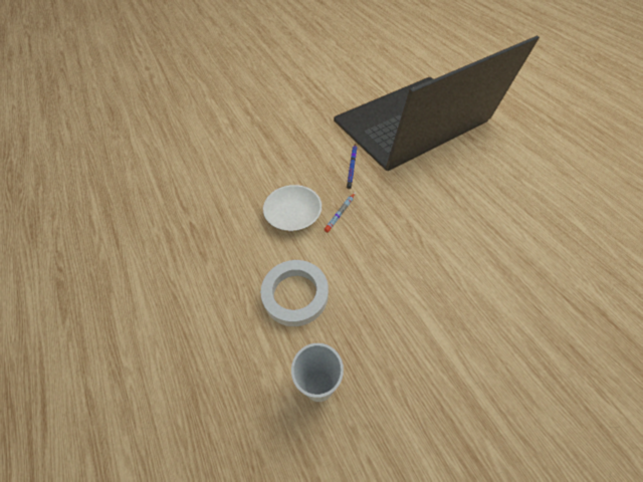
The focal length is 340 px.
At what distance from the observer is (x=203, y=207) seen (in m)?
0.711

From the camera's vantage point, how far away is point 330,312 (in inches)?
22.70

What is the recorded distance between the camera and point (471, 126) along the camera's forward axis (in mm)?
814

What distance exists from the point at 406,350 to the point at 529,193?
1.472ft

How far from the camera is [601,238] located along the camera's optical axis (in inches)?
25.61

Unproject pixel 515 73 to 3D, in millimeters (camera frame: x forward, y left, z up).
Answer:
(731, -419, 361)

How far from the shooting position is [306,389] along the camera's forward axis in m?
0.506

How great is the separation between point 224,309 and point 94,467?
0.872 ft

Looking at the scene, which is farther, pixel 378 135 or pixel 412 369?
pixel 378 135

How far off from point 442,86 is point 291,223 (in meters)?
0.376

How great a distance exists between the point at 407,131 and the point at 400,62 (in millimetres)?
471

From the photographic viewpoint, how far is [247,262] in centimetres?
63.5

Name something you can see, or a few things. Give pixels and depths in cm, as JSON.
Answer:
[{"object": "bowl", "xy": [292, 207], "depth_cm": 70.2}, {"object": "cup", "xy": [316, 371], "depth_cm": 52.0}, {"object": "marker", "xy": [339, 213], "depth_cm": 68.1}]

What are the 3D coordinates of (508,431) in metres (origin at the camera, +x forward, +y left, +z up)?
(0.475, -0.262, -0.266)

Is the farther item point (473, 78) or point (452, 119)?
point (452, 119)

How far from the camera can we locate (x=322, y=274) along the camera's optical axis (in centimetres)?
59.1

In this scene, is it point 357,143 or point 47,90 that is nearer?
point 357,143

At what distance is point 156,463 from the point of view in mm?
461
